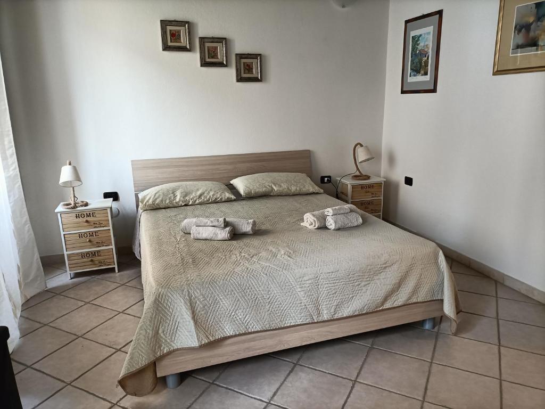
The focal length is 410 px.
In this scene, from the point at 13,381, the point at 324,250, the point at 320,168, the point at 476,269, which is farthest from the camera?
the point at 320,168

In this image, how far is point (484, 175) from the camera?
3160mm

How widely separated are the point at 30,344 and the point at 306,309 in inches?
66.0

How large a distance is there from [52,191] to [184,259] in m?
2.00

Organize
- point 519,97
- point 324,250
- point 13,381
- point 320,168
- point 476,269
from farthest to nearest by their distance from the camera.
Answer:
point 320,168 > point 476,269 > point 519,97 > point 324,250 > point 13,381

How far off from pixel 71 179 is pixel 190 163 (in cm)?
102

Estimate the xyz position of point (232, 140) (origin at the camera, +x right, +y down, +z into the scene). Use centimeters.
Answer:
(-39, -62, 389)

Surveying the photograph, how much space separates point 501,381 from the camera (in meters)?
2.05

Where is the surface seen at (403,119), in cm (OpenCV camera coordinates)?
(131, -85, 404)

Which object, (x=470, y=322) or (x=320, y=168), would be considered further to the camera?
(x=320, y=168)

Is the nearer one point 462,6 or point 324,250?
point 324,250

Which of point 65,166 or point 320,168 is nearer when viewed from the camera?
point 65,166

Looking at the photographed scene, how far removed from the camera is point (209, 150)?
384 cm

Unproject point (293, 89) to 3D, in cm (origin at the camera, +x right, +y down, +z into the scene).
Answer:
(21, -113, 399)

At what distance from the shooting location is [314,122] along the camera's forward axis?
4125mm

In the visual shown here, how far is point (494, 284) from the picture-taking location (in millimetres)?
3102

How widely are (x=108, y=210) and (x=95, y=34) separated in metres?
1.47

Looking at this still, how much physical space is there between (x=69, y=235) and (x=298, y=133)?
2.28 m

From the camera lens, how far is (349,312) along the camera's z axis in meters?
2.19

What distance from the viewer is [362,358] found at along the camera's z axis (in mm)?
2242

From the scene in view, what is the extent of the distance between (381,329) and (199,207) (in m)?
1.67

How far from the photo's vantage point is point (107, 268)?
3.53 metres

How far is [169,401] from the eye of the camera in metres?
1.94
